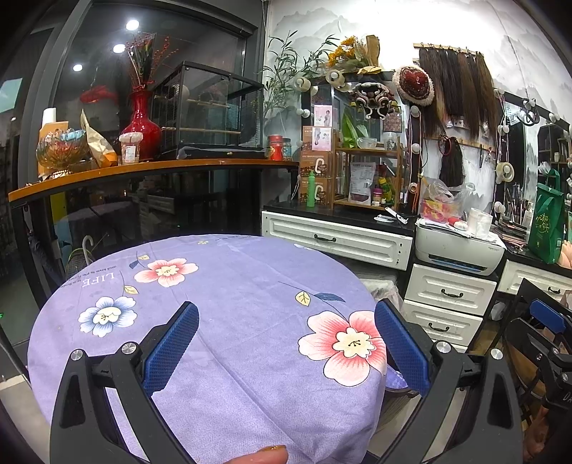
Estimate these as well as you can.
Please tell me the depth of the spot at pixel (251, 359) as seen from the camera. (in centimeters) 26.2
Give an estimate of the distance between the spot at pixel (249, 414) and the spot at pixel (251, 359). (in centimeters) 8.8
What's the distance from my viewpoint to the spot at pixel (341, 200) in centimeters? 117.3
